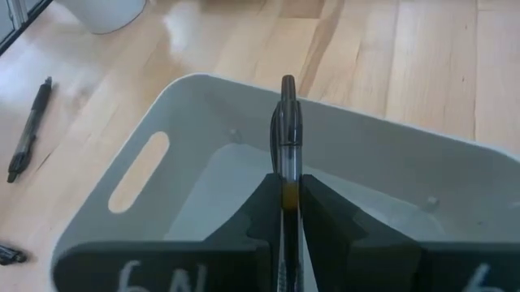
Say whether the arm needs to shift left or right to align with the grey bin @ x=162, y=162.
Left.
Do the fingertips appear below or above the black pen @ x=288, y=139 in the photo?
Below.
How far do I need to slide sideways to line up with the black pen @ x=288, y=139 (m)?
Right by 0.001 meters.
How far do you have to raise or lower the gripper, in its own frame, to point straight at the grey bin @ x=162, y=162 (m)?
Down by 0.025 meters.
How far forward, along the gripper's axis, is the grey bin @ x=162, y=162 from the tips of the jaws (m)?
0.082 meters.
